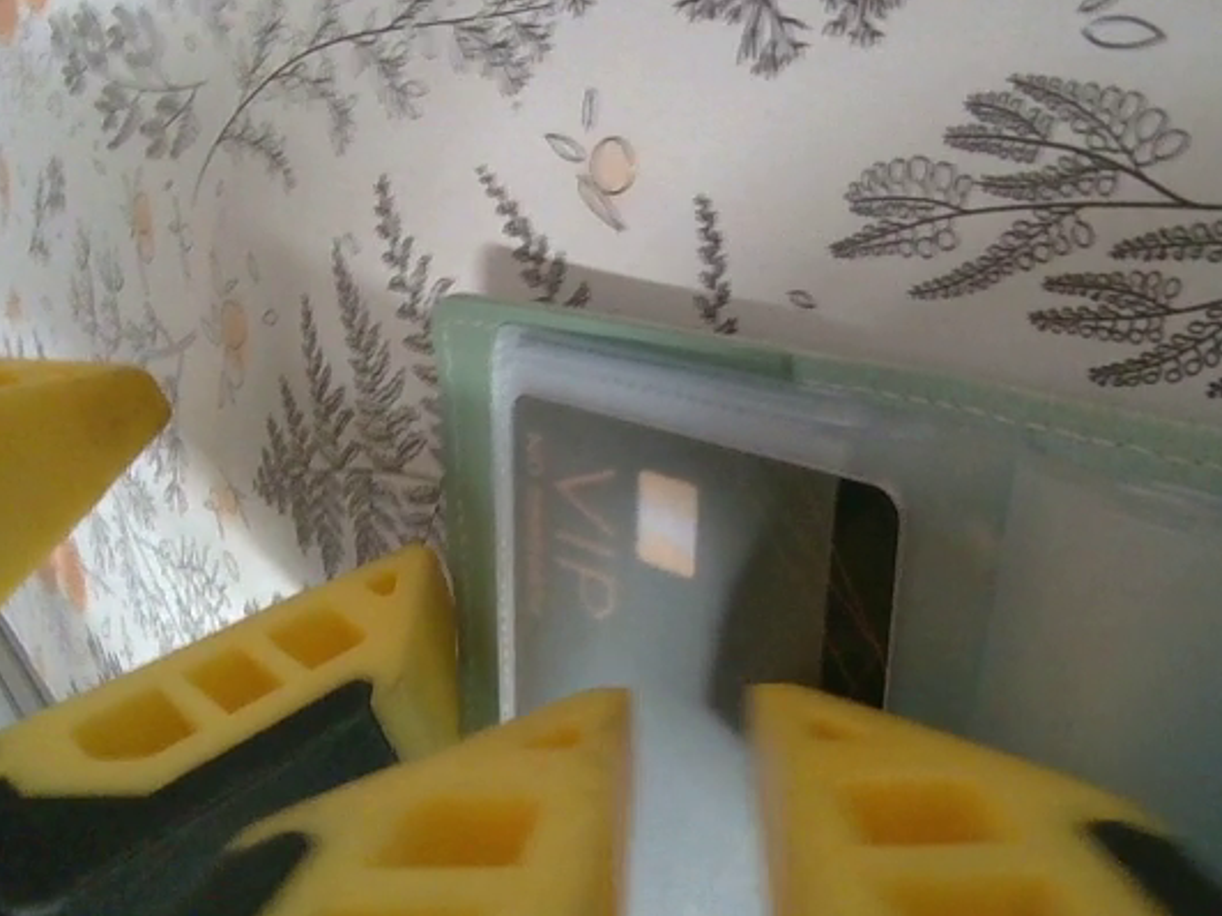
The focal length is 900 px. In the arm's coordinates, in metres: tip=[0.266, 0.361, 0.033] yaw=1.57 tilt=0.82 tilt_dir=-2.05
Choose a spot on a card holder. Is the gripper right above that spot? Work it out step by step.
Card holder: at (1163, 567)
Going straight down, the gripper lands at: (745, 699)
Offset right in the image ≈ 0.040 m
Offset up in the image ≈ 0.022 m
Image right, in the arm's axes = (cos(yaw), sin(yaw)) = (cos(1.57), sin(1.57)) = (0.001, 1.000)
Image up, in the arm's axes = (-sin(yaw), cos(yaw)) = (-1.000, 0.001)
Move = offset right · image right + offset up · image up = 0.040 · (0.001, 1.000) + 0.022 · (-1.000, 0.001) = (-0.022, 0.040) m
Goal = tip + move = (0.266, 0.361) + (-0.022, 0.040) = (0.244, 0.401) m
Length of the move = √((-0.022)² + 0.040²) = 0.046 m
Lined up (within 0.02 m)? 0.046 ≥ 0.02, so no
